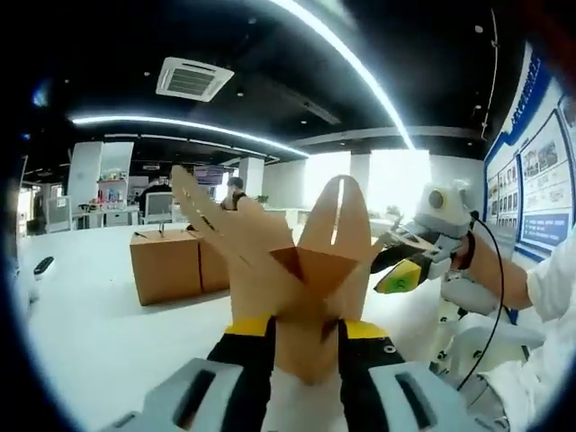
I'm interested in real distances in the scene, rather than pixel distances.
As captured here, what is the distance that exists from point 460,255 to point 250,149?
570.4cm

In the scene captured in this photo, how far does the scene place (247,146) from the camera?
483.1 centimetres

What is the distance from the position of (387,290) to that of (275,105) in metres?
3.500

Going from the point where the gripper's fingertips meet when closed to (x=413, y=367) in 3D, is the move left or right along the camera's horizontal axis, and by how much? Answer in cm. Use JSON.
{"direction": "right", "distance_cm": 4.6}

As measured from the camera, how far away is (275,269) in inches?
4.09

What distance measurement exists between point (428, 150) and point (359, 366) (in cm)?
485.1

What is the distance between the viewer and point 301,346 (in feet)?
0.352

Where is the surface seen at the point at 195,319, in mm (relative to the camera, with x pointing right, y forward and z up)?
(-121, 176, -103)

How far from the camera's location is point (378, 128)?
344.7 centimetres

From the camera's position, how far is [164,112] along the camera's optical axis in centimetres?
229.3

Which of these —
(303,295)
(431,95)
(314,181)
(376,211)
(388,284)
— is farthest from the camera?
(314,181)

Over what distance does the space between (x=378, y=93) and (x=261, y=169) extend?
184.83 inches

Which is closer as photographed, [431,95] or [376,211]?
[431,95]

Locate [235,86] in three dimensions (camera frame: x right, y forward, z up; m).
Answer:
(-0.979, 2.086, 2.116)

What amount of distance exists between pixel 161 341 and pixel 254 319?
4.92 inches

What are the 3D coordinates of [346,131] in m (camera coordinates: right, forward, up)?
(1.038, 3.867, 2.260)

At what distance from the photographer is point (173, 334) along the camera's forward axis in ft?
0.460

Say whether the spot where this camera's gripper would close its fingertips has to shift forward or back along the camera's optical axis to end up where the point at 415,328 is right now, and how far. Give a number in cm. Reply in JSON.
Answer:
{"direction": "forward", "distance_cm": 5.8}

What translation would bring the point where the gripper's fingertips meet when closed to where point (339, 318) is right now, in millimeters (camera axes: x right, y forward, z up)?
(27, -15, -5)

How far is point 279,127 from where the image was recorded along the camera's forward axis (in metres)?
3.736

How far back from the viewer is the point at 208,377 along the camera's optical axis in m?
0.048

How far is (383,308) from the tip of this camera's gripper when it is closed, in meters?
0.176

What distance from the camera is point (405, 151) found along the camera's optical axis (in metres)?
3.727

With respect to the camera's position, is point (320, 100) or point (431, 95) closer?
point (431, 95)

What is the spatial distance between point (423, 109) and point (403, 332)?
11.661 feet

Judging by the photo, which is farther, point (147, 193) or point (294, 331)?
point (147, 193)

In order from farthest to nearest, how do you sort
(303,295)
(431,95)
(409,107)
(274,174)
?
(274,174) > (409,107) > (431,95) > (303,295)
